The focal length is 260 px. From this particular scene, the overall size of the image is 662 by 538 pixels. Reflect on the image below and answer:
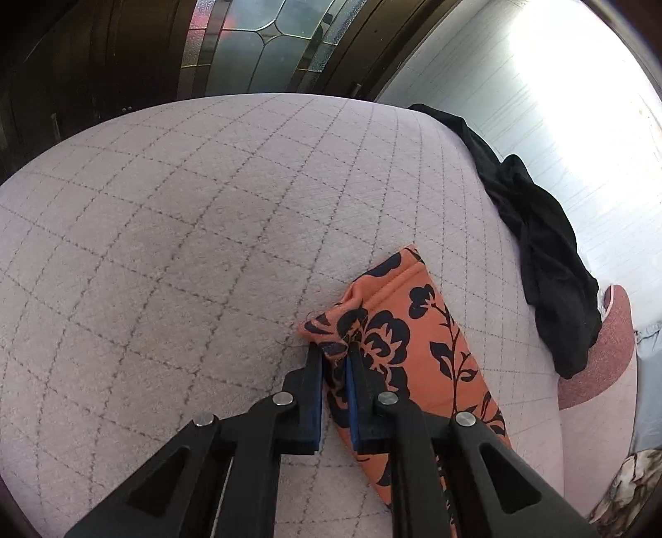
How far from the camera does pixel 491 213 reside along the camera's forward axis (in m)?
0.28

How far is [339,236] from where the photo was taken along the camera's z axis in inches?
6.08

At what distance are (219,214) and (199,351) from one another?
0.07 meters

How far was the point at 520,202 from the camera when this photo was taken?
293 mm

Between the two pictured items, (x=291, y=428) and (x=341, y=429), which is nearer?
(x=291, y=428)

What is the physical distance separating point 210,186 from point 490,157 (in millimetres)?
435

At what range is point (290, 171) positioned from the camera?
0.515ft

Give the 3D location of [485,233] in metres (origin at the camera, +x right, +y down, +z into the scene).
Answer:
(0.181, -0.058, 0.253)

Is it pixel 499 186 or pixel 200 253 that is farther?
pixel 499 186

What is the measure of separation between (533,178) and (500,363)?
0.58 meters

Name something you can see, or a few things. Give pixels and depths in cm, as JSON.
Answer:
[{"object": "crumpled black garment", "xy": [545, 257], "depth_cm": 25.5}]

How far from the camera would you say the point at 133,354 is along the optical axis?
8.2 cm

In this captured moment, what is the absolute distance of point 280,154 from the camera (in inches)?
6.26

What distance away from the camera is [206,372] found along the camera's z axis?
9.5 centimetres

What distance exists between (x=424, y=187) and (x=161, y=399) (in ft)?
0.85

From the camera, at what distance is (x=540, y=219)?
268 mm

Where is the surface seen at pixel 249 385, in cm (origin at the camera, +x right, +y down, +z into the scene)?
(-3.5, 4.4, 10.1)

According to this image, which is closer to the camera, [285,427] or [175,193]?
[285,427]
